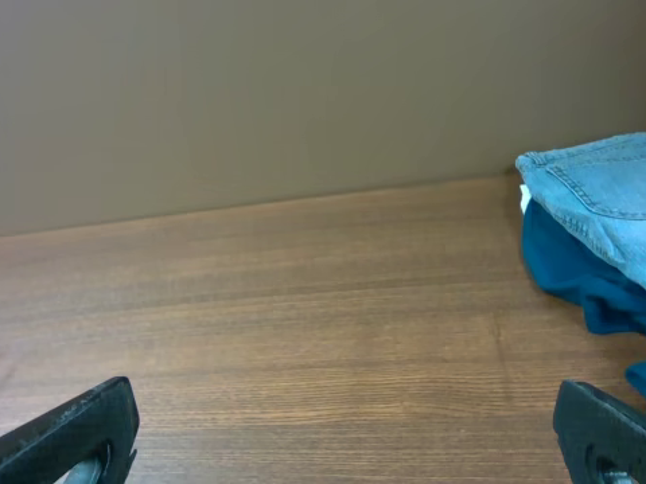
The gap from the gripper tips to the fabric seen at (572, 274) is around three hundred thirty-nine millimetres.
